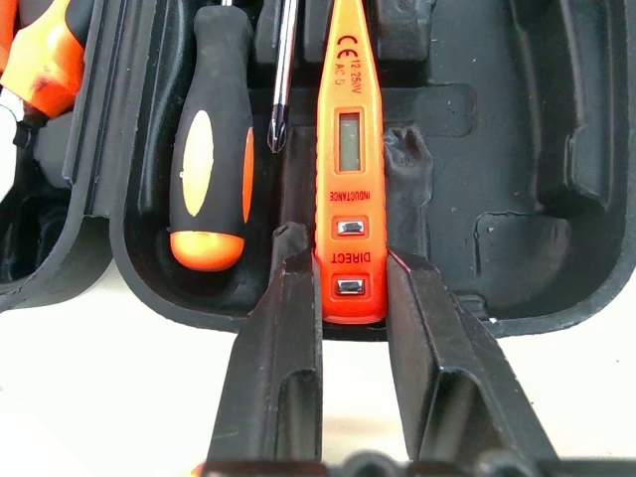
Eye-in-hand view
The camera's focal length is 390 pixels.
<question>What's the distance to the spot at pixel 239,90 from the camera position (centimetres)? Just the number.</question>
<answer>12.4</answer>
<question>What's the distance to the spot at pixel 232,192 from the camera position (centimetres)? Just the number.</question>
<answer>11.5</answer>
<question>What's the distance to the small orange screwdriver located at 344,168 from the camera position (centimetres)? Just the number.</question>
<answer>9.3</answer>
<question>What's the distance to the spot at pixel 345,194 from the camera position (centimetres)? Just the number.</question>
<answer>9.2</answer>
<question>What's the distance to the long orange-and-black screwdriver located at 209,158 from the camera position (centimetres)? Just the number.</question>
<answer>11.4</answer>
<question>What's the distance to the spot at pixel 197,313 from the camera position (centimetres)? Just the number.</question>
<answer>10.2</answer>
